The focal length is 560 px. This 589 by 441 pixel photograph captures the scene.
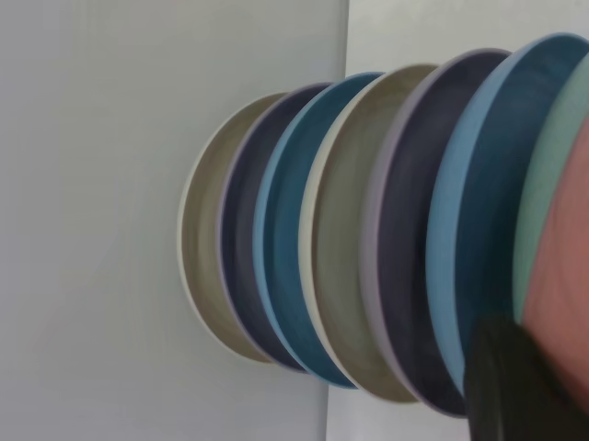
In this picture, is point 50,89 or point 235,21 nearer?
point 50,89

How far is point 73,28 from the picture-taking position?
1.052ft

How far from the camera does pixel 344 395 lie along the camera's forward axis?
0.52m

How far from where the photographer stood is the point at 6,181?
0.982 ft

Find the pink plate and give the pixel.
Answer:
(562, 265)

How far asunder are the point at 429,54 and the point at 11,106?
30.5 centimetres

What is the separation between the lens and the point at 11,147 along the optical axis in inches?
11.86

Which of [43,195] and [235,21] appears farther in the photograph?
[235,21]

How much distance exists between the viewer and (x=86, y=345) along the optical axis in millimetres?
337

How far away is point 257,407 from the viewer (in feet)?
1.45

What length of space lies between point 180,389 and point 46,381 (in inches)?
3.64

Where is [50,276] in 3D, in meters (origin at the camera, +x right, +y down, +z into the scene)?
(-0.141, 0.028, 0.319)

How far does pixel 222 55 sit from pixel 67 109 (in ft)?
0.40

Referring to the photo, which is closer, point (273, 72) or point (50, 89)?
point (50, 89)

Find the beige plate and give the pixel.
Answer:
(198, 229)

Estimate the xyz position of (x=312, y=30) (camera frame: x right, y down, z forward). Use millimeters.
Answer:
(10, -164, 470)

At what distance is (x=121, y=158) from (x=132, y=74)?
0.05m

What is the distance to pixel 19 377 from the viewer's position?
311 millimetres

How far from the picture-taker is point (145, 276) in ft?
1.19
